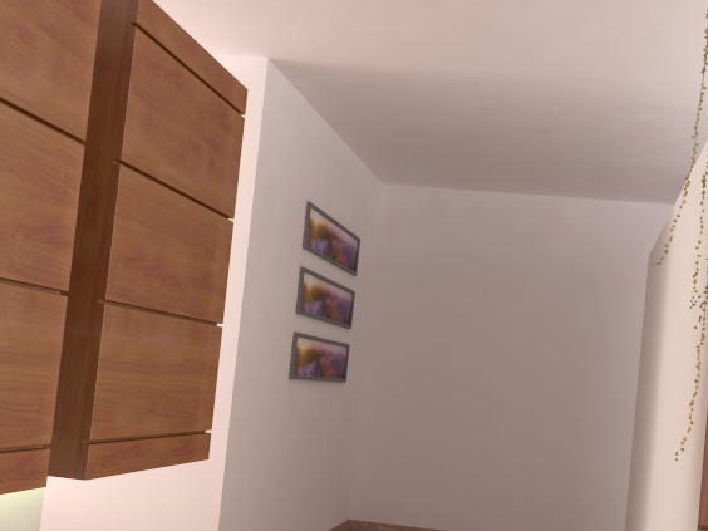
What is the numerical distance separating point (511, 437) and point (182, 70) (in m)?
5.10

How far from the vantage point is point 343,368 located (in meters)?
7.18

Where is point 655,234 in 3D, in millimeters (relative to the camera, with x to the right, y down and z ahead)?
(2082, -217, 7604)

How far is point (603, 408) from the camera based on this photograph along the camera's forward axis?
7535mm

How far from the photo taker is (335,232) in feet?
21.9

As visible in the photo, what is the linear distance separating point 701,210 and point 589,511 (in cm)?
428

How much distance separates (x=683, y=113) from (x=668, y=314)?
1140mm

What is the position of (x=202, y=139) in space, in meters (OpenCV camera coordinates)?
(-0.44, -0.36, 3.29)

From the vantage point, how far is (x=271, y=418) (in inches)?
221

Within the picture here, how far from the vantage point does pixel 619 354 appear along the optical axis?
24.8 feet

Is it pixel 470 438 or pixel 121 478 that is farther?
pixel 470 438

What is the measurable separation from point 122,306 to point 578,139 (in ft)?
12.2

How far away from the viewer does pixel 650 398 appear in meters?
5.22

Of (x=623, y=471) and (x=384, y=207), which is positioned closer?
(x=623, y=471)

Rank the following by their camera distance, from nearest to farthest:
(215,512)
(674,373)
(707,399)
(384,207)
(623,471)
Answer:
(707,399)
(674,373)
(215,512)
(623,471)
(384,207)

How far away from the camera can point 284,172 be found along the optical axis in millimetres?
5510

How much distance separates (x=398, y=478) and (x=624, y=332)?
6.16 ft

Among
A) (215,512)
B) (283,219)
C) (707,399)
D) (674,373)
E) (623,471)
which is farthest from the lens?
(623,471)

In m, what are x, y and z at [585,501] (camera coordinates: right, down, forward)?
(1.59, 1.62, 7.48)

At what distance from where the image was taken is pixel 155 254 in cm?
299

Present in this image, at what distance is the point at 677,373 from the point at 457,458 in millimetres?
3890

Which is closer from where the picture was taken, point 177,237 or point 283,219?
point 177,237

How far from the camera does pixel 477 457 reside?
7665 millimetres
